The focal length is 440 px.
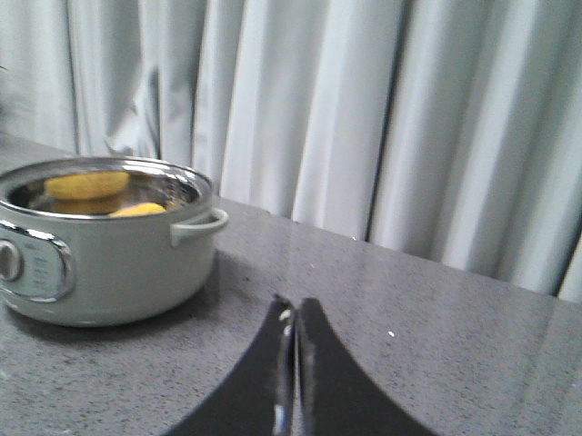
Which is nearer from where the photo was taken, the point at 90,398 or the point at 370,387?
the point at 370,387

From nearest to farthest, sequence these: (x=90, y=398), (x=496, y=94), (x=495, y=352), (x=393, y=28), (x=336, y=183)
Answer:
(x=90, y=398) → (x=495, y=352) → (x=496, y=94) → (x=393, y=28) → (x=336, y=183)

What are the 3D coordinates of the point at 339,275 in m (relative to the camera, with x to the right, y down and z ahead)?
(0.066, 0.099, 0.654)

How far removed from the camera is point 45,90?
115.5cm

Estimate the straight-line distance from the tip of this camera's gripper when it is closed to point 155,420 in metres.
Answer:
0.314

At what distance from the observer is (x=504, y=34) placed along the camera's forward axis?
62.7 centimetres

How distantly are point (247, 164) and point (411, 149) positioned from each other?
12.78 inches

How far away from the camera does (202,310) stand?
1.739 feet

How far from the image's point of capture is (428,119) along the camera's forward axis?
69.0 centimetres

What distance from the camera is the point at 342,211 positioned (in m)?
0.793

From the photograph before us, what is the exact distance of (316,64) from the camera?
773 millimetres

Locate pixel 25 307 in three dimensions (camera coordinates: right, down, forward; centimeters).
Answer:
(-26.6, 9.8, 44.3)

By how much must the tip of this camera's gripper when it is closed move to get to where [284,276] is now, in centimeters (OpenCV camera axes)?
(-1.6, 6.5, 51.6)

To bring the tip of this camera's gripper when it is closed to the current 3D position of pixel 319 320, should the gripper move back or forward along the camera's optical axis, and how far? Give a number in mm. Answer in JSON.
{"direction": "back", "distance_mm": 18}

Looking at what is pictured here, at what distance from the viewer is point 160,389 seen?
0.404m

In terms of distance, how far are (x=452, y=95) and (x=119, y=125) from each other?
2.441 feet

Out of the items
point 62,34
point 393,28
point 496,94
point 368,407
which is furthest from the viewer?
point 62,34

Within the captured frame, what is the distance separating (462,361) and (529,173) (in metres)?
0.330

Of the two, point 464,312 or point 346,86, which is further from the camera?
point 346,86

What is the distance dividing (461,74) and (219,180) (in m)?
0.508

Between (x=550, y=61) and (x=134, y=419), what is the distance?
662 millimetres

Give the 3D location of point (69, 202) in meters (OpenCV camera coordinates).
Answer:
(-0.291, -0.008, 0.581)

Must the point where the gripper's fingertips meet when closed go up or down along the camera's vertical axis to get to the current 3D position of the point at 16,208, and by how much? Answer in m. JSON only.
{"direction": "up", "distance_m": 0.032}

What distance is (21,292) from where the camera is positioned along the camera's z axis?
1.409 ft

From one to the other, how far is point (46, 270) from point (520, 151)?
62.8 cm

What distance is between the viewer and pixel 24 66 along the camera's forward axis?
1.176m

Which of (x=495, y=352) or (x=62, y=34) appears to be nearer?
(x=495, y=352)
